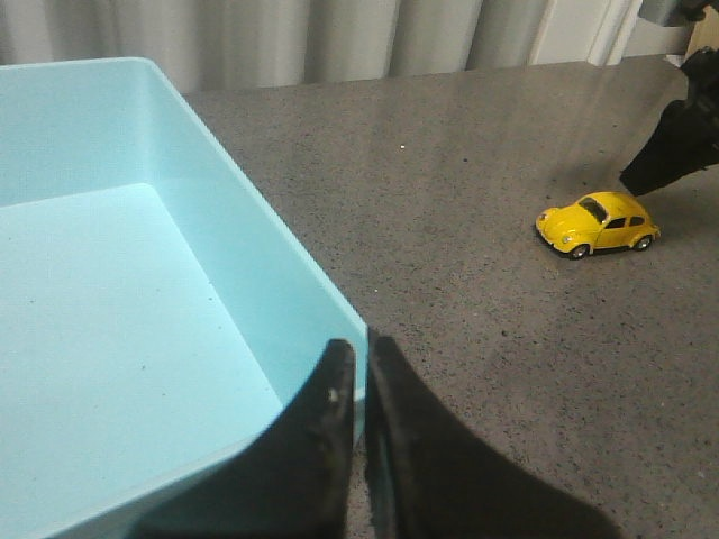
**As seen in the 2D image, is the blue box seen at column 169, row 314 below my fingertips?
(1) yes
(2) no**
2

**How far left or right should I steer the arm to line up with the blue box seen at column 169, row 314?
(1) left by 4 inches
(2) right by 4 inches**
1

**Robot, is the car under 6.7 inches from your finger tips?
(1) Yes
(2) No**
2

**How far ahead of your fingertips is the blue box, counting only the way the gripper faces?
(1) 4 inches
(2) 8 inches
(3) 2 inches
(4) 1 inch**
2

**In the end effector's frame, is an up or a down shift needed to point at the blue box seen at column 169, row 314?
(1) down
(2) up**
1

